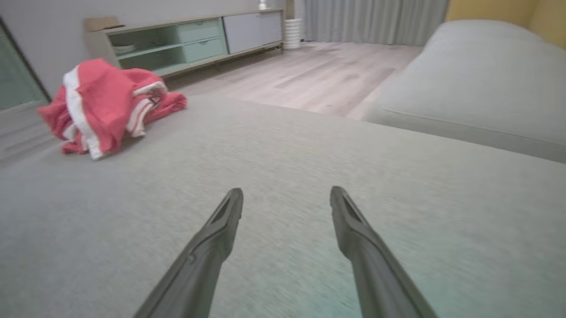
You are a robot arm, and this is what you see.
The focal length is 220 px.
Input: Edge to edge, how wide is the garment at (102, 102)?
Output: That'd be about 18.1 cm.
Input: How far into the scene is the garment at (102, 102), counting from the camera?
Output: It's about 29.6 cm away.
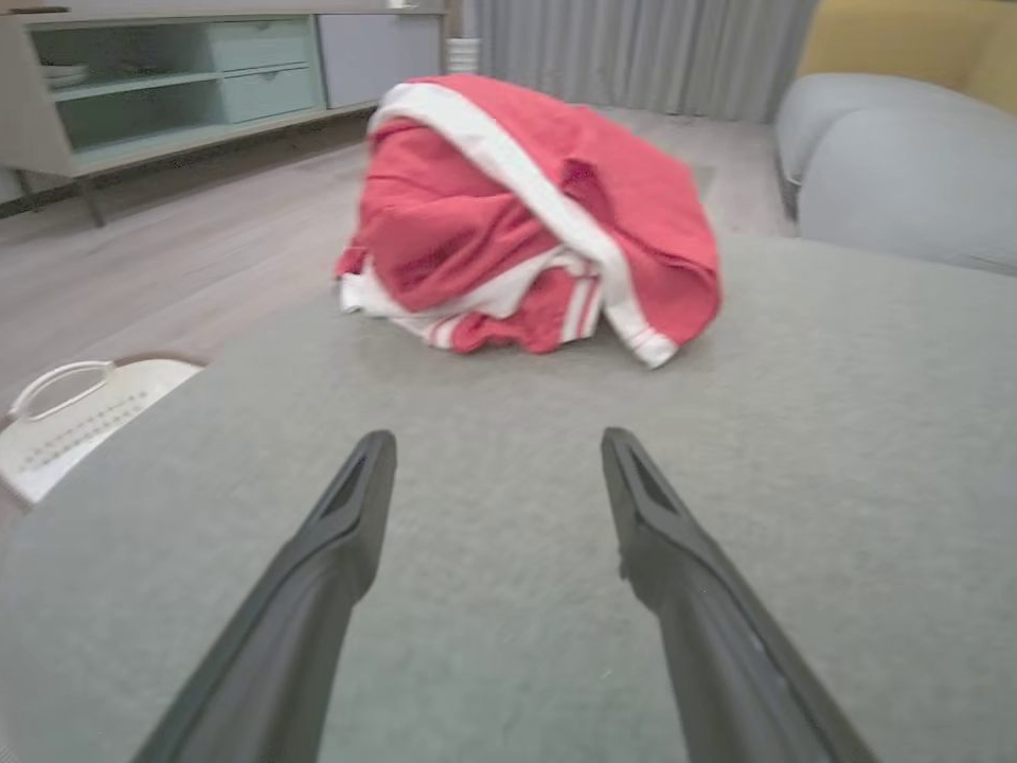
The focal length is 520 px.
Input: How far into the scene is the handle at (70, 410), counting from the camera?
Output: It's about 62.0 cm away.
